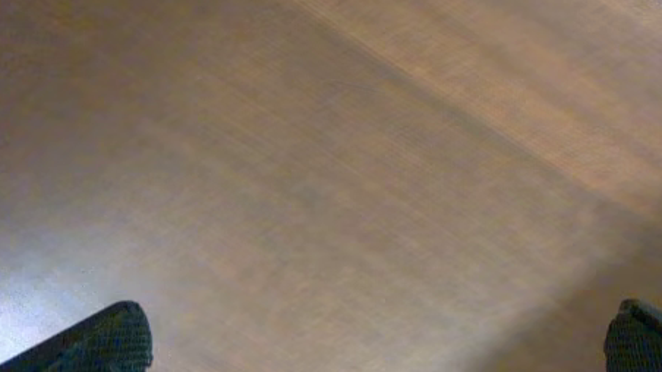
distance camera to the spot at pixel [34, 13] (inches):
13.6
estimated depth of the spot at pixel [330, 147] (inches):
12.9
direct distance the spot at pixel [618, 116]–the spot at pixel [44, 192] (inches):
15.7
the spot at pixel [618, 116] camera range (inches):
12.2
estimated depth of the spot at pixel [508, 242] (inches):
12.5
